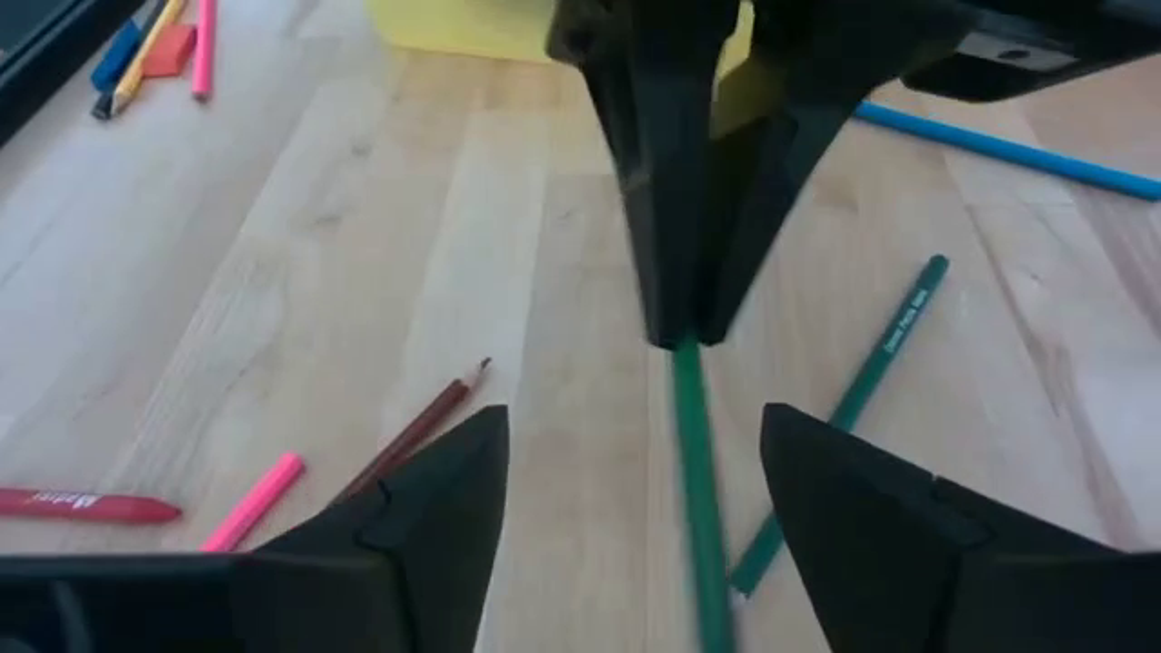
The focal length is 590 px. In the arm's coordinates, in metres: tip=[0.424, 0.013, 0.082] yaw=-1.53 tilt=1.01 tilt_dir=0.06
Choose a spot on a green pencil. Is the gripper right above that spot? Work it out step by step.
Green pencil: at (759, 554)
Where the gripper would land: (628, 569)
Error right in the picture ≈ 0.039 m
Error up in the picture ≈ 0.003 m
Picture right, in the arm's axes = (cos(yaw), sin(yaw)) = (cos(-1.53), sin(-1.53)) = (0.041, -0.999)
Picture up, in the arm's axes = (-sin(yaw), cos(yaw)) = (0.999, 0.041)
Move = error right × picture right + error up × picture up = 0.039 × (0.041, -0.999) + 0.003 × (0.999, 0.041) = (0.005, -0.039) m
Target = tip + move = (0.424, 0.013) + (0.005, -0.039) = (0.429, -0.026) m
Distance to move = √(0.005² + (-0.039)²) = 0.039 m
Lined up (within 0.02 m)? 0.039 ≥ 0.02, so no
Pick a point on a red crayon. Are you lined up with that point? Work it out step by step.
Red crayon: at (86, 506)
Where the gripper would land: (628, 569)
Error right in the picture ≈ -0.176 m
Error up in the picture ≈ 0.018 m
Picture right, in the arm's axes = (cos(yaw), sin(yaw)) = (cos(-1.53), sin(-1.53)) = (0.041, -0.999)
Picture up, in the arm's axes = (-sin(yaw), cos(yaw)) = (0.999, 0.041)
Move = error right × picture right + error up × picture up = -0.176 × (0.041, -0.999) + 0.018 × (0.999, 0.041) = (0.011, 0.177) m
Target = tip + move = (0.424, 0.013) + (0.011, 0.177) = (0.435, 0.190) m
Distance to move = √(0.011² + 0.177²) = 0.177 m
Lined up (within 0.02 m)? 0.177 ≥ 0.02, so no
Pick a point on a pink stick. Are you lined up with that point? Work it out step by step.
Pink stick: at (263, 496)
Where the gripper would land: (628, 569)
Error right in the picture ≈ -0.118 m
Error up in the picture ≈ 0.022 m
Picture right, in the arm's axes = (cos(yaw), sin(yaw)) = (cos(-1.53), sin(-1.53)) = (0.041, -0.999)
Picture up, in the arm's axes = (-sin(yaw), cos(yaw)) = (0.999, 0.041)
Move = error right × picture right + error up × picture up = -0.118 × (0.041, -0.999) + 0.022 × (0.999, 0.041) = (0.017, 0.119) m
Target = tip + move = (0.424, 0.013) + (0.017, 0.119) = (0.441, 0.132) m
Distance to move = √(0.017² + 0.119²) = 0.120 m
Lined up (within 0.02 m)? 0.120 ≥ 0.02, so no
